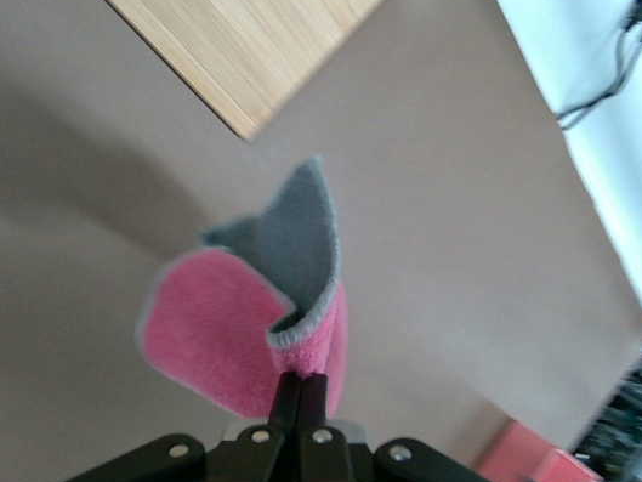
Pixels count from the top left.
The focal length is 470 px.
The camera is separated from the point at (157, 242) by 18.8 inches.
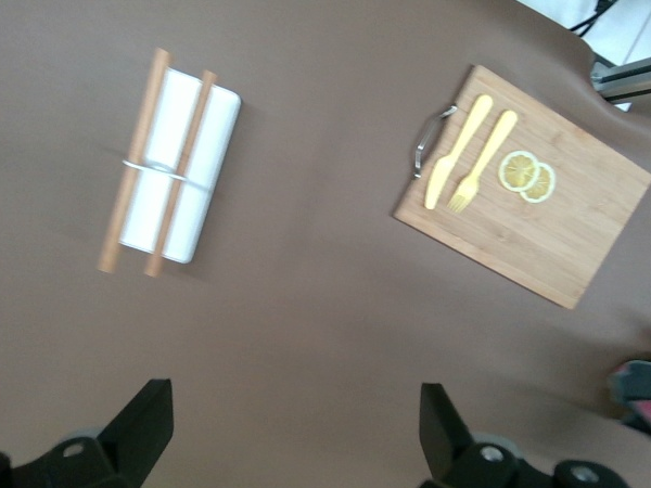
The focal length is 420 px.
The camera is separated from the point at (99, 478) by 3.5 inches.
